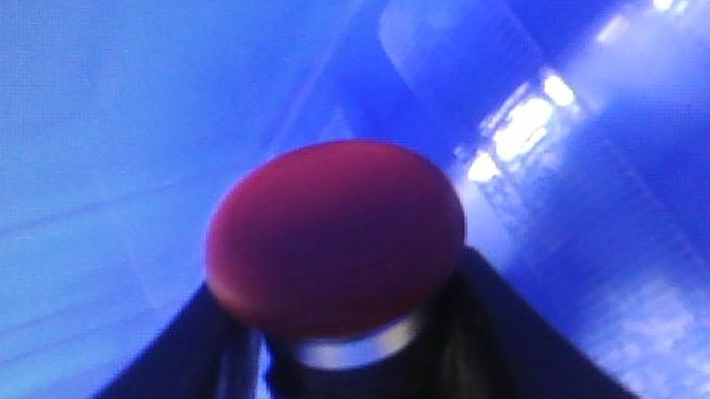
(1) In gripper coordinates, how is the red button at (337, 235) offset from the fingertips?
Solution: Left: 3 millimeters / up: 24 millimeters / back: 18 millimeters.
